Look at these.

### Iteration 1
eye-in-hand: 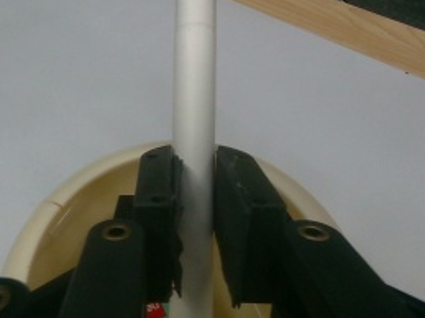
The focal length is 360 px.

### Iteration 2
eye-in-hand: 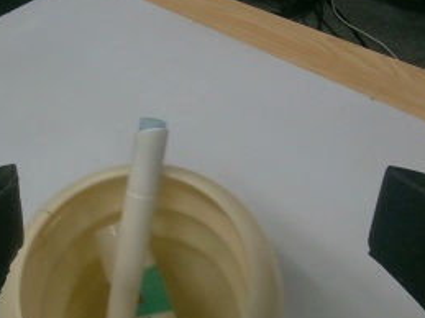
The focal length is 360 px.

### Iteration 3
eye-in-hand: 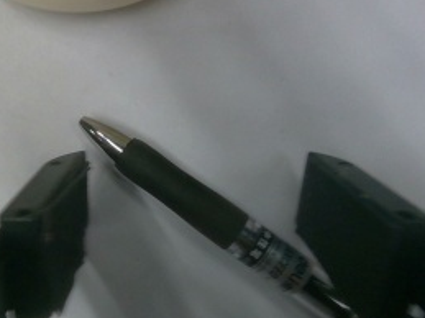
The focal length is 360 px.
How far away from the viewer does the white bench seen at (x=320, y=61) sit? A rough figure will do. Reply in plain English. Somewhere near 0.12 metres.
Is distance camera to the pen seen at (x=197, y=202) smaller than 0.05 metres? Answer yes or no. No.
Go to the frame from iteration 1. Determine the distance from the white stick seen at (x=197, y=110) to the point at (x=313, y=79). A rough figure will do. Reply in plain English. About 0.21 metres apart.
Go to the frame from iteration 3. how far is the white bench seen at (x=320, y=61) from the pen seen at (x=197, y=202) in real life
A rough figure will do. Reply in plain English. My estimate is 0.06 metres.
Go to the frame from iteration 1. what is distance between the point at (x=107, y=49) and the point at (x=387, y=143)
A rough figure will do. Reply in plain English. roughly 0.22 metres
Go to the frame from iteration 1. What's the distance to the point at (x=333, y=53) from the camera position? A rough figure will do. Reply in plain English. Estimated at 0.31 metres.
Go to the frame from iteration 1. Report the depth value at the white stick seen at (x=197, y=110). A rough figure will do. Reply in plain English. Estimated at 0.10 metres.
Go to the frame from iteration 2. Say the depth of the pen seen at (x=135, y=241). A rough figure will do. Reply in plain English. That's 0.14 metres.
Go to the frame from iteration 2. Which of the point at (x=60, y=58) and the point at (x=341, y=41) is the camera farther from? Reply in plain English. The point at (x=341, y=41).
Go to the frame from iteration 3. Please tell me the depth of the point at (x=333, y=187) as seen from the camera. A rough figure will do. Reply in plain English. Looks like 0.08 metres.
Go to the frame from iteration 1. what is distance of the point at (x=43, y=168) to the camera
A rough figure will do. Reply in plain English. Close to 0.22 metres.
